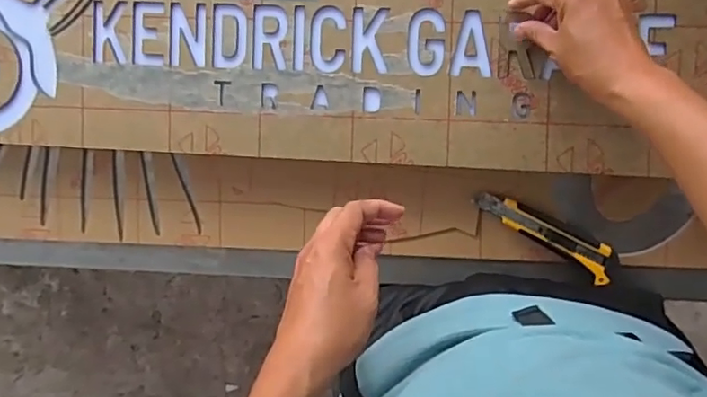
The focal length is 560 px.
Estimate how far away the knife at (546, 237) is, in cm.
60.0
